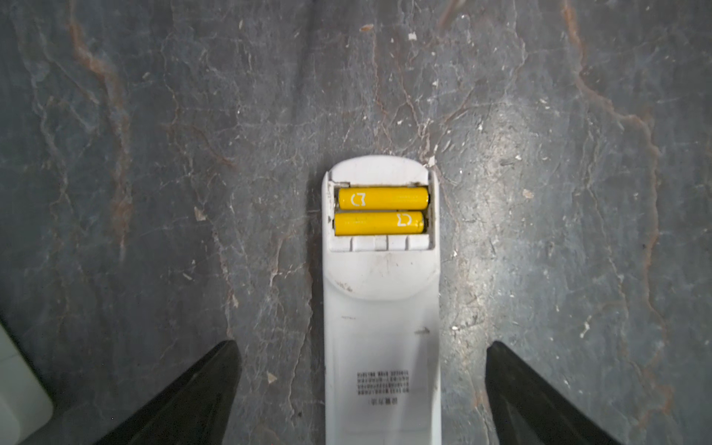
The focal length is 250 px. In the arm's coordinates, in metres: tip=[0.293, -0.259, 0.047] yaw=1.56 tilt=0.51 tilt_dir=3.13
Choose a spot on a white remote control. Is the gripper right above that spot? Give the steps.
White remote control: at (381, 327)
Where the gripper would land: (358, 334)
Error right in the image: about 0.011 m
Error up in the image: about 0.003 m
Image right, in the arm's axes = (cos(yaw), sin(yaw)) = (cos(1.56), sin(1.56)) = (0.011, 1.000)
Image up, in the arm's axes = (-sin(yaw), cos(yaw)) = (-1.000, 0.011)
Move = error right * image right + error up * image up = 0.011 * (0.011, 1.000) + 0.003 * (-1.000, 0.011) = (-0.003, 0.011) m
New position = tip + move = (0.293, -0.259) + (-0.003, 0.011) = (0.290, -0.248) m
Distance to move = sqrt((-0.003)^2 + 0.011^2) = 0.011 m
Lined up (within 0.02 m)? 0.011 < 0.02, so yes
